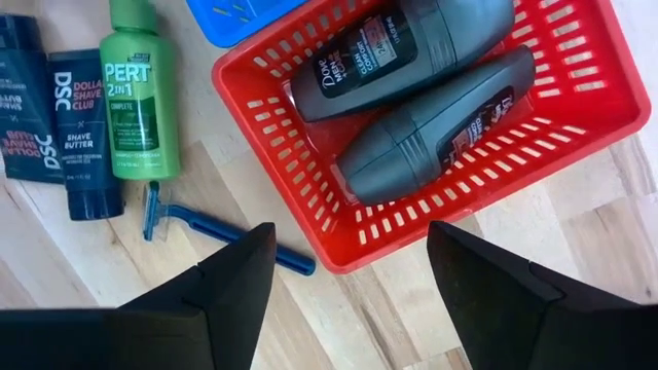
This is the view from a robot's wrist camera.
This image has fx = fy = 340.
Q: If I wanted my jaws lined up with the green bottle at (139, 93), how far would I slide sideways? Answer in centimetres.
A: 11.2 centimetres left
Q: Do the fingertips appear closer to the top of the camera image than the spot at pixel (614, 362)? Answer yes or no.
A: yes
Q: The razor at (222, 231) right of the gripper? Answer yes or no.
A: no
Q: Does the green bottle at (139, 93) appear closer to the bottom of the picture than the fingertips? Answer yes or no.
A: no
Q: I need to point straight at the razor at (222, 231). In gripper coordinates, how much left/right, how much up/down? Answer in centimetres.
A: 7.7 centimetres left, 4.8 centimetres down
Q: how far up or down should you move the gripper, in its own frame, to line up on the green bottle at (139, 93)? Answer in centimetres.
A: 3.8 centimetres up
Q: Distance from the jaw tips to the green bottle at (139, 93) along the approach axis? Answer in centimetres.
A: 8.9 centimetres
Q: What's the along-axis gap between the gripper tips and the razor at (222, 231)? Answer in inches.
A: 3.6 inches
